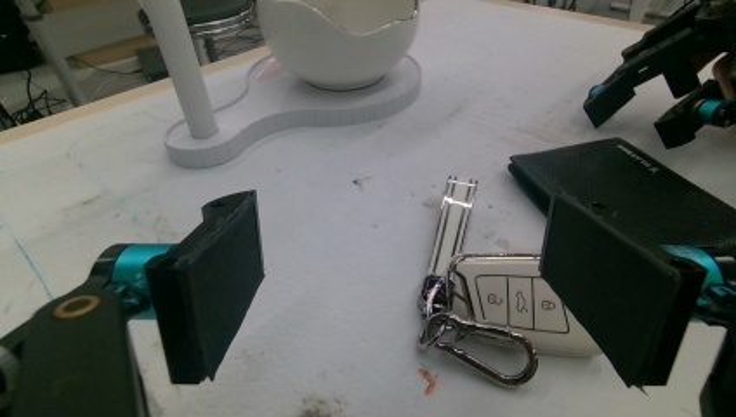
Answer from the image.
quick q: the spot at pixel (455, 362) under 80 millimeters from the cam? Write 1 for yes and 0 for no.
0
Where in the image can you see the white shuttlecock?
I can't spot any white shuttlecock.
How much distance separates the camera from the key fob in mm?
The key fob sits about 158 millimeters away.
